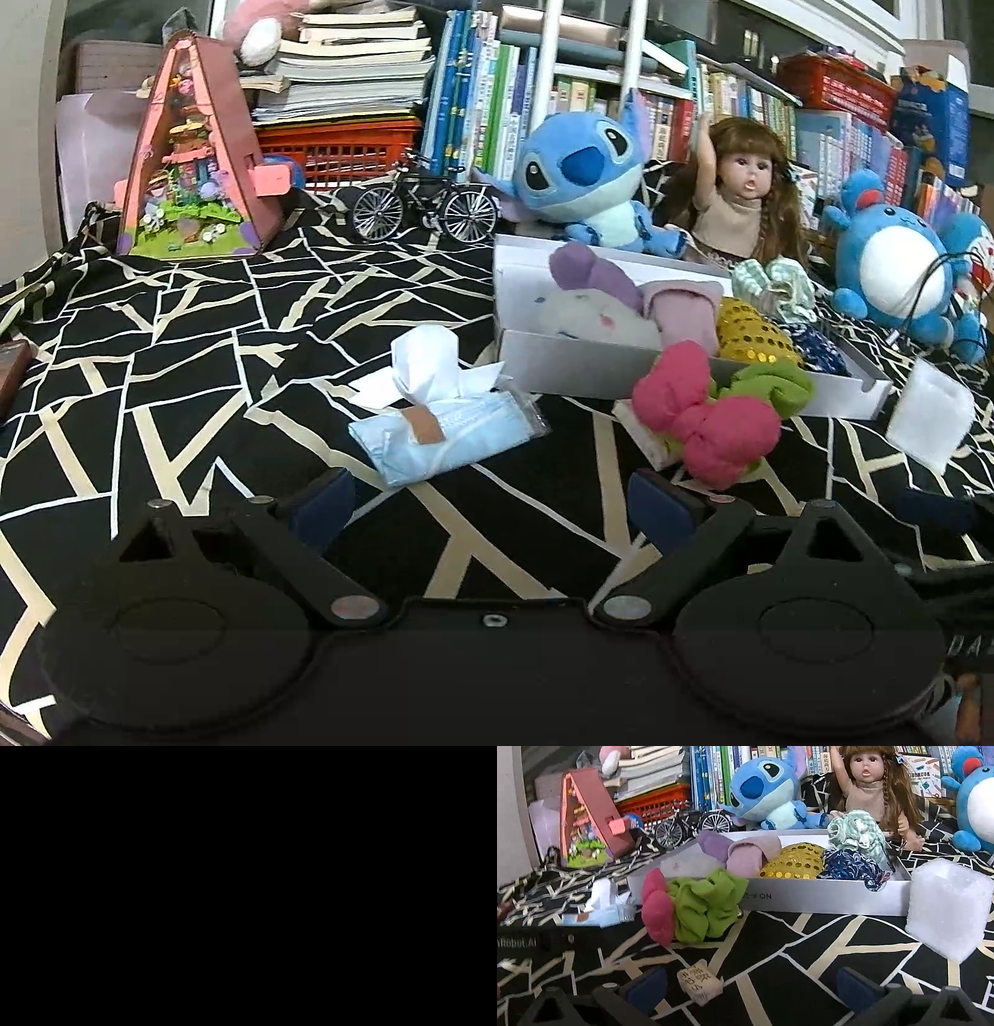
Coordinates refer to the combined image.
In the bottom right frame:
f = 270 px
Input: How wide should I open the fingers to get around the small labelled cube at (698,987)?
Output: 2.4 cm.
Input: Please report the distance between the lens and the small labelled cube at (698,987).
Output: 15.8 cm.
